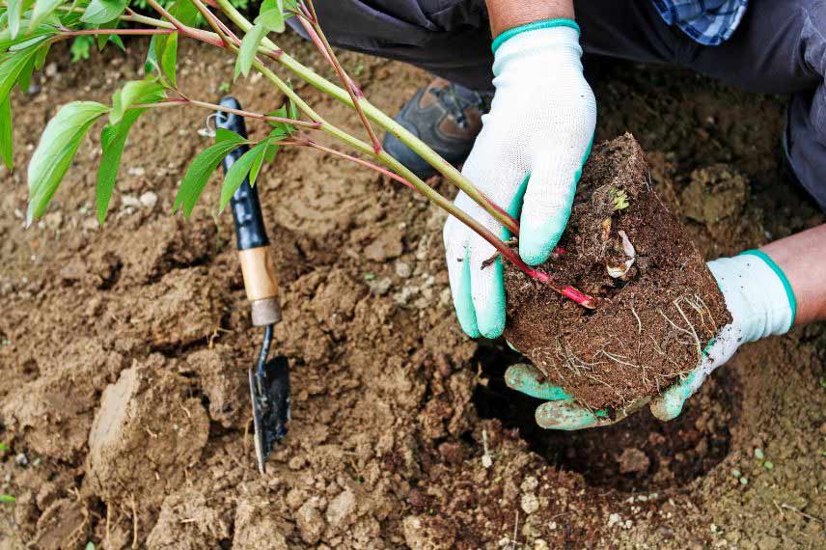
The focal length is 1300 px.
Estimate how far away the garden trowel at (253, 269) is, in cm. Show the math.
Opposite edges: (234, 114), (277, 443)
Physical size ≈ 29.3 cm
Size in the image = sqrt((277 - 234)^2 + (443 - 114)^2) = 332 px
Distance = focal length * physical size / size in the image = 1300 * 29.3 / 332 = 114.7 cm
